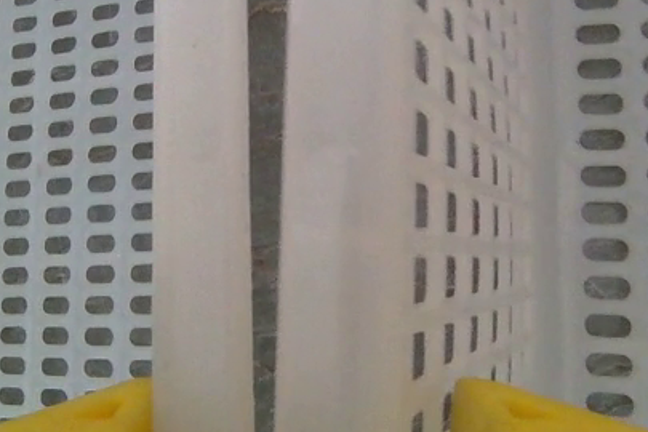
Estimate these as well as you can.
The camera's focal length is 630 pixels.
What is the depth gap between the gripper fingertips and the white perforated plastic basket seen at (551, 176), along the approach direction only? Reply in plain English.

The gripper's remaining advance to be level with the white perforated plastic basket seen at (551, 176) is 7.8 centimetres.

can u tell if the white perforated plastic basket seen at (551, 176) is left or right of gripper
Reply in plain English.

With respect to the fingers, the white perforated plastic basket seen at (551, 176) is located on the right.

